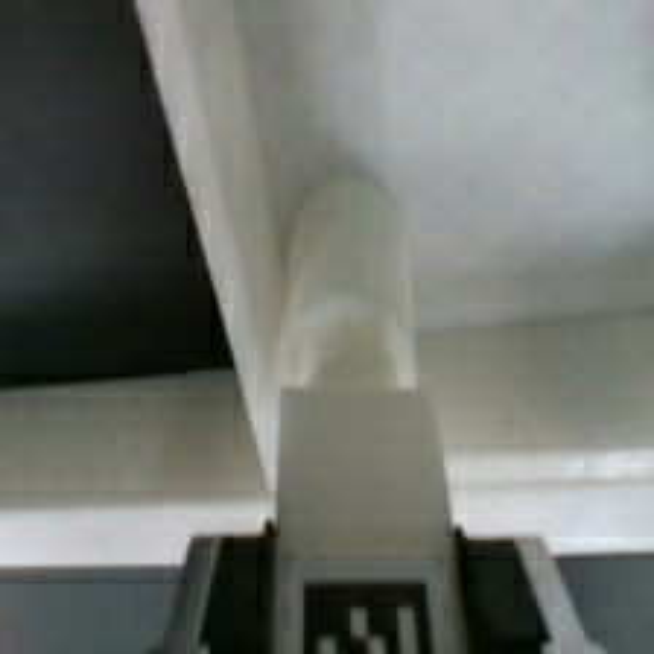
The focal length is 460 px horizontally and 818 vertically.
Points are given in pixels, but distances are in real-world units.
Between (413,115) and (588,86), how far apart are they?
0.038 meters

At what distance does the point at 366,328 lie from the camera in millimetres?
95

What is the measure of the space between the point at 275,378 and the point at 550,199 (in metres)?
0.073

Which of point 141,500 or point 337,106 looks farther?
point 141,500

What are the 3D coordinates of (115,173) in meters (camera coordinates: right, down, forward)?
(-0.058, -0.022, 0.125)

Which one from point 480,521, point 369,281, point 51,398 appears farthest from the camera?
point 51,398

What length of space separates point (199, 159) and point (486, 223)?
0.240 ft

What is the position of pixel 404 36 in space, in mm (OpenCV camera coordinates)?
(16, -35, 101)

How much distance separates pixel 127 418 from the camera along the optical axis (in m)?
0.155

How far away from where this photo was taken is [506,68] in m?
0.102

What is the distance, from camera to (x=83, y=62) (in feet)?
0.365

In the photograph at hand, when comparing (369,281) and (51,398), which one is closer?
(369,281)

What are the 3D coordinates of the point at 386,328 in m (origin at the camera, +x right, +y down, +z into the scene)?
(0.011, 0.001, 0.095)

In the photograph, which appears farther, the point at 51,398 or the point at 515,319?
the point at 51,398

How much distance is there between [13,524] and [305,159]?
12.0 cm

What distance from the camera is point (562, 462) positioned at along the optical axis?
11.6cm

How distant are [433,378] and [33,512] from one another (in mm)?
128

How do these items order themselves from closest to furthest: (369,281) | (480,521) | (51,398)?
(369,281)
(480,521)
(51,398)

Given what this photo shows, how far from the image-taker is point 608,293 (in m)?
0.126

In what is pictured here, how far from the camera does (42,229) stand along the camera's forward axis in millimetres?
135

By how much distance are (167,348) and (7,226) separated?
0.049 meters

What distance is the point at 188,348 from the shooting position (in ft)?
0.501

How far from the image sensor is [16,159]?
0.125 meters
